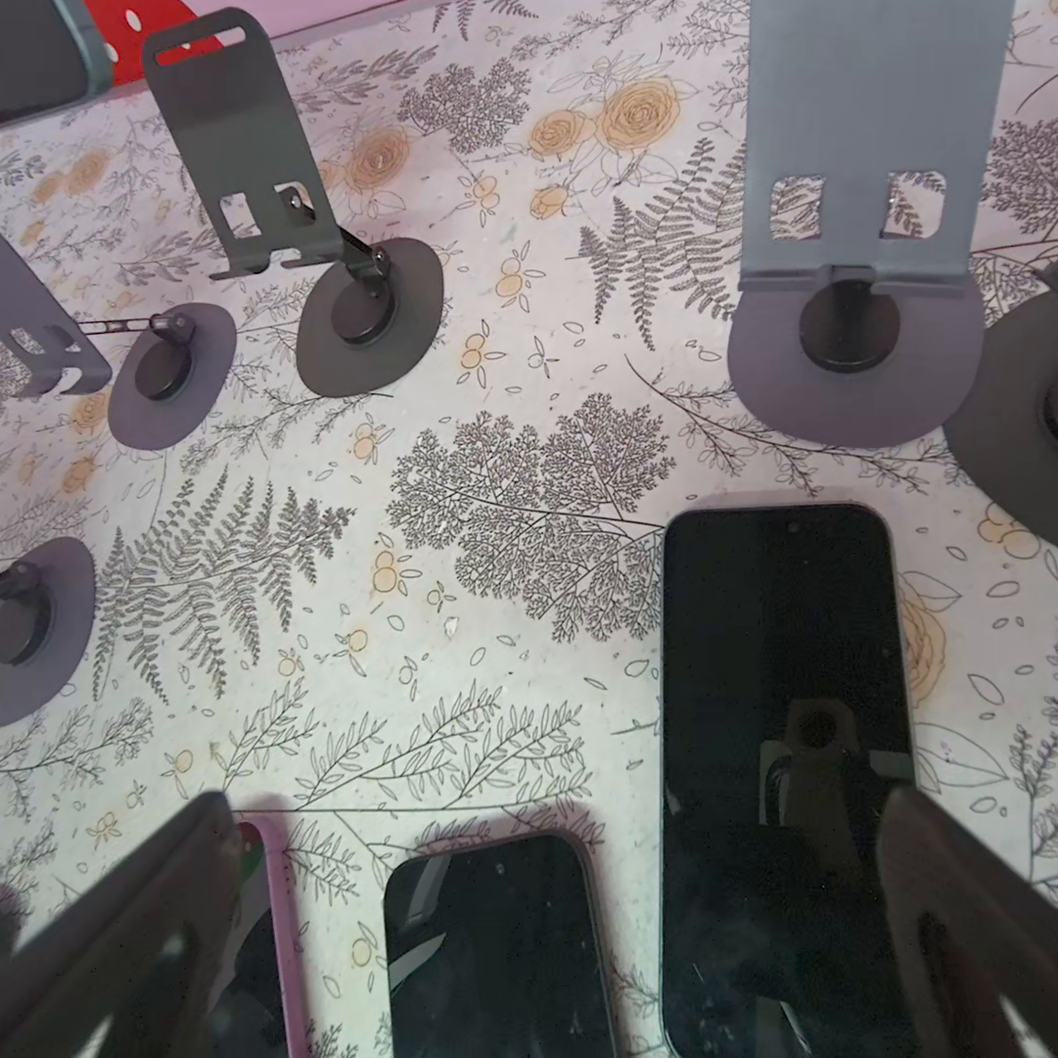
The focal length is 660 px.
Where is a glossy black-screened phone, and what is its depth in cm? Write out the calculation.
Position in the image: (788, 754)
Endpoints: (664, 781), (912, 780)
Span in the image = sqrt((912 - 664)**2 + (781 - 780)**2) = 248 px
Physical span ~ 6.9 cm
Depth = focal length * physical span / span in the image = 660 * 6.9 / 248 = 18.4 cm
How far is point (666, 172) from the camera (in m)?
0.294
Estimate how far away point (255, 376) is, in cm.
33.7
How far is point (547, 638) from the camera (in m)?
0.237
